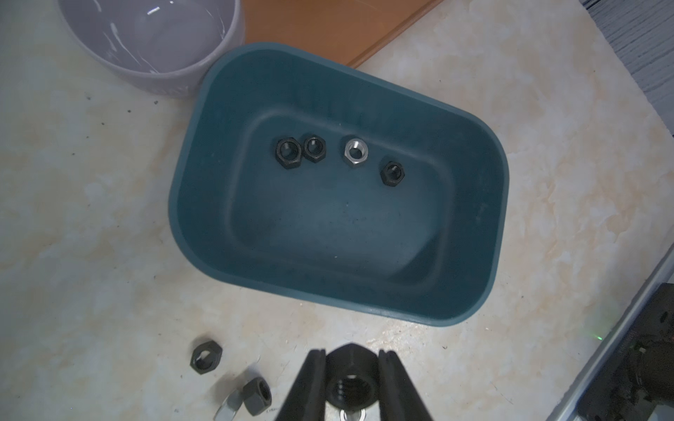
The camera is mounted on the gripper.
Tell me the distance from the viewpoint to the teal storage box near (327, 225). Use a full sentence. From the viewpoint of this photo, the teal storage box near (327, 225) is 22.7 centimeters away.
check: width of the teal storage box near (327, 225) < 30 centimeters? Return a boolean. True
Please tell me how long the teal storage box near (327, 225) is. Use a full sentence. The estimated length of the teal storage box near (327, 225) is 23.8 centimeters.
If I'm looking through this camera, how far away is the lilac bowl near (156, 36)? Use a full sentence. From the look of it, the lilac bowl near (156, 36) is 20.5 centimeters from the camera.
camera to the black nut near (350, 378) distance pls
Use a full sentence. The black nut near (350, 378) is at a depth of 8.7 centimeters.
